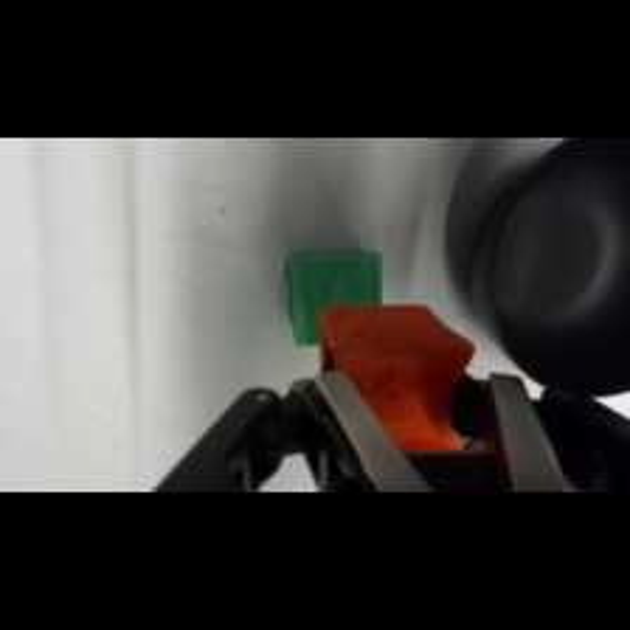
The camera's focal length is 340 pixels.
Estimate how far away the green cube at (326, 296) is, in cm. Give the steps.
Physical size ≈ 5.7 cm
Opposite edges: (288, 296), (381, 296)
Size in the image = 381 − 288 = 93 px
Depth = focal length × physical size / size in the image = 340 × 5.7 / 93 = 20.8 cm
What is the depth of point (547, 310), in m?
0.278
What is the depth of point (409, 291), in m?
0.267
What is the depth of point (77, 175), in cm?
22.5
